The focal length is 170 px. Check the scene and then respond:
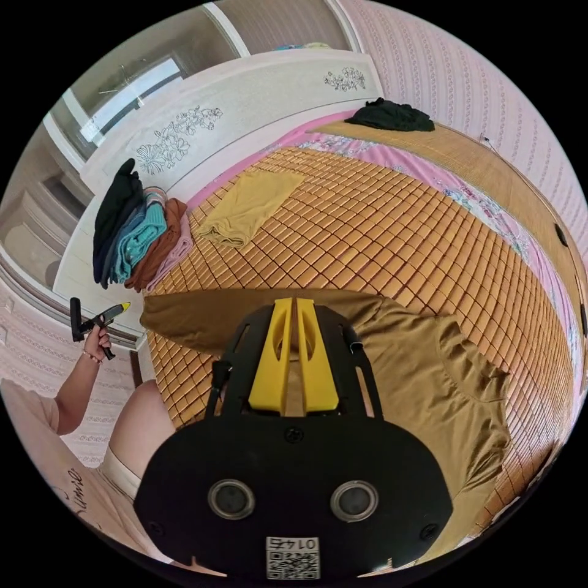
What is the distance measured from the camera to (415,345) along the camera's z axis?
20.2 cm

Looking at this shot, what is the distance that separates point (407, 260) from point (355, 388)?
27.9 cm

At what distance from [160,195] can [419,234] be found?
0.716 metres

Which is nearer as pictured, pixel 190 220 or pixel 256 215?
pixel 256 215

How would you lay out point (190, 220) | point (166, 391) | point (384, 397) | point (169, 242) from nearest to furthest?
point (384, 397) → point (166, 391) → point (169, 242) → point (190, 220)

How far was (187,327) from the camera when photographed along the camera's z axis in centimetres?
32.5

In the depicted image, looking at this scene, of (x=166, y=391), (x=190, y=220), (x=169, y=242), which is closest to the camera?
(x=166, y=391)

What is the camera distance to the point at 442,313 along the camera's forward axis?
0.685 ft

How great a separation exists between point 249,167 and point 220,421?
0.801 meters

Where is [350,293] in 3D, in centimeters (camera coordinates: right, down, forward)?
(8.4, -1.1, 25.5)

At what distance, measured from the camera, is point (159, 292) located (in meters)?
0.417

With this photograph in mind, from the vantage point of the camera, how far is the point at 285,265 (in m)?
0.316

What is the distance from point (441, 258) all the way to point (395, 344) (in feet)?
0.619

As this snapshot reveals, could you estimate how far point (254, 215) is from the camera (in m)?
0.390

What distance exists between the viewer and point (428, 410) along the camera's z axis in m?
0.165

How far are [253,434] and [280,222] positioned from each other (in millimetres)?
394

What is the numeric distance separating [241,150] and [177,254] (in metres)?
0.587

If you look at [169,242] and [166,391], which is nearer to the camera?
[166,391]

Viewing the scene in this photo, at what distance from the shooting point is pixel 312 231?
1.084ft

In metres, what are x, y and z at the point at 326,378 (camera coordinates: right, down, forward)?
(0.013, 0.032, 0.067)

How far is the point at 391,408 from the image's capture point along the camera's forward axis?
0.185 m

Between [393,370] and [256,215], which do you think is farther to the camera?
[256,215]

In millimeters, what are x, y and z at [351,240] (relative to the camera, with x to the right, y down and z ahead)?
(104, -112, 297)
